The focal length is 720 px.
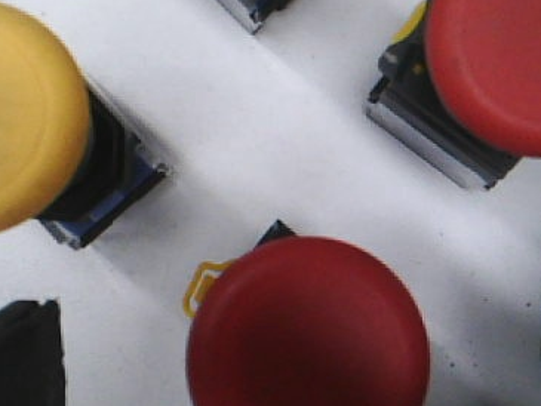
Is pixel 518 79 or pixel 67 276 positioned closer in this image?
pixel 518 79

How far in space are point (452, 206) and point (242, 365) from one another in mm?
95

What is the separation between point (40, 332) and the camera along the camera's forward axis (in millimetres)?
99

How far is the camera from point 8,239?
0.191m

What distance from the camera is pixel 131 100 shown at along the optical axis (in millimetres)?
191

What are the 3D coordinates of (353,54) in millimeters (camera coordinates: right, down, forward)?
(22, -39, 190)

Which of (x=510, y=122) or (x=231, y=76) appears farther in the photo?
(x=231, y=76)

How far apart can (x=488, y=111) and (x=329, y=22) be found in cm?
8.5

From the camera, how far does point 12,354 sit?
0.300 feet

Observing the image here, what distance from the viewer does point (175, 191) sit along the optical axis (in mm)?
190

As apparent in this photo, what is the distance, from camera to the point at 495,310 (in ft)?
0.614

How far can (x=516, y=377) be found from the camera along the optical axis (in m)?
0.186

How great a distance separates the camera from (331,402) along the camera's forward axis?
4.45 inches

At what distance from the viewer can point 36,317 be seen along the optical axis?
3.87 inches

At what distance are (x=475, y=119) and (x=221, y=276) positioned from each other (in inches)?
1.90

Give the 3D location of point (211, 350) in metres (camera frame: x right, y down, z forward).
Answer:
(-0.009, 0.023, 0.114)

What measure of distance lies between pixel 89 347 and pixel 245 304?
88 millimetres

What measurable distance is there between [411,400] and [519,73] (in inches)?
2.15

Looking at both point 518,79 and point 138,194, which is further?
point 138,194

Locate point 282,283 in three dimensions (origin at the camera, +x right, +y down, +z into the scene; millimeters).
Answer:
(2, 13, 114)

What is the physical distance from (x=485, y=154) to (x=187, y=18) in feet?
0.285
